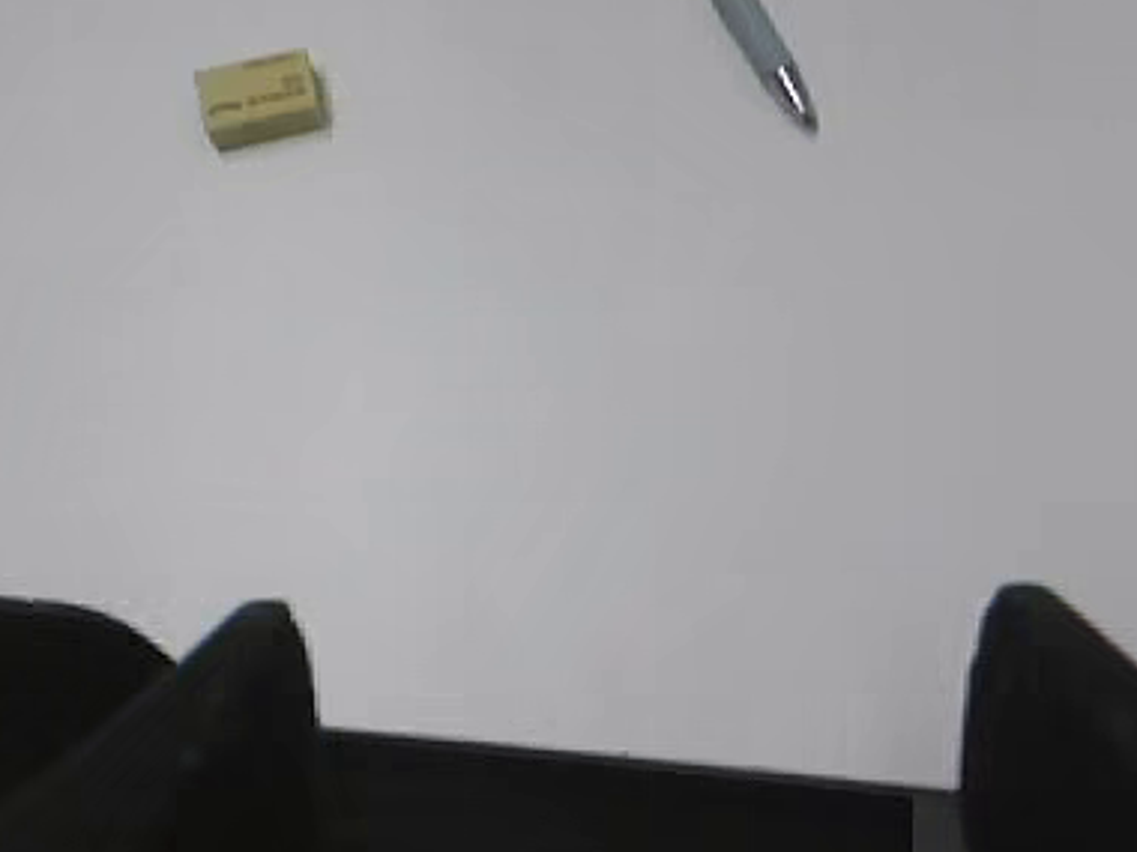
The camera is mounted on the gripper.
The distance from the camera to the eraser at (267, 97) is 0.407 m.
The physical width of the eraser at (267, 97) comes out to 0.022 m.
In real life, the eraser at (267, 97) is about 0.033 m long.
